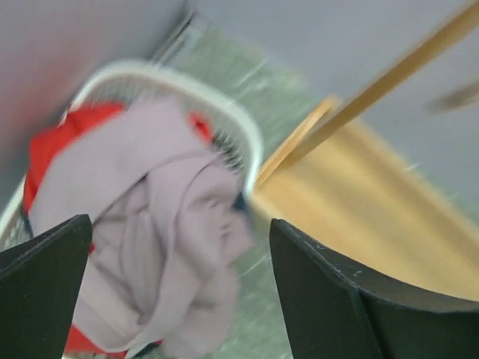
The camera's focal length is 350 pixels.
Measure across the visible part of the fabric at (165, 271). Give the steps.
Real span ≈ 22.4 cm
Edges: (102, 125), (201, 354)
Span in the image = sqrt((201 - 102)^2 + (354 - 125)^2) = 249 px
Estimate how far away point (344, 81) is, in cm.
58.1
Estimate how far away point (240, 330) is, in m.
0.459
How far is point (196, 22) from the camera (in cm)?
62.6
